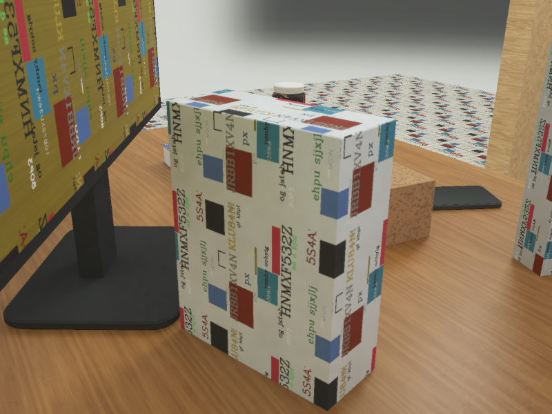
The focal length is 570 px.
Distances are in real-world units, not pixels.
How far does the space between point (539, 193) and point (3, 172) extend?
53.1 centimetres

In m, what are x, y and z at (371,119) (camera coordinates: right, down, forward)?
(0.068, -0.062, 0.407)

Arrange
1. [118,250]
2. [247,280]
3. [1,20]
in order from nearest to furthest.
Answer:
1. [1,20]
2. [247,280]
3. [118,250]

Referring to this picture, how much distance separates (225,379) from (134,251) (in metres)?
0.248

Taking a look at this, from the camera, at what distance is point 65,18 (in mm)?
468

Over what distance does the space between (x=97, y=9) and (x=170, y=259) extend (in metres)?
0.273

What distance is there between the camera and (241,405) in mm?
446

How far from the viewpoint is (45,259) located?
2.131 ft

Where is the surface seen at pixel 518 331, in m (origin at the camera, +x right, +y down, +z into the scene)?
(0.229, 0.117, 0.541)

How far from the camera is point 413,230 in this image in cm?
71.9

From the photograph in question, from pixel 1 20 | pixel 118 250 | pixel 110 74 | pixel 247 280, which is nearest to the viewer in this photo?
pixel 1 20

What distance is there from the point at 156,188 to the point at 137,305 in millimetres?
361

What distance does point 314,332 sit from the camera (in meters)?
0.424

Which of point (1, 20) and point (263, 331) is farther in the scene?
point (263, 331)

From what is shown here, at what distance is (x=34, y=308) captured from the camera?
0.555 meters

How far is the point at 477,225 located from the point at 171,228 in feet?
1.325

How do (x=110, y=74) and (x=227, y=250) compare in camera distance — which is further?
(x=110, y=74)

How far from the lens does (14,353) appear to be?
50.5 cm

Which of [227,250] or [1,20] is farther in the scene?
[227,250]

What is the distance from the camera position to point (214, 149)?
43.9 centimetres

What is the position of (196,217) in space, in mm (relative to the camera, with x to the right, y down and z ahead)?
(-66, 9, 478)

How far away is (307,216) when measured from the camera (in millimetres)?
396

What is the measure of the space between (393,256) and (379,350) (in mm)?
191
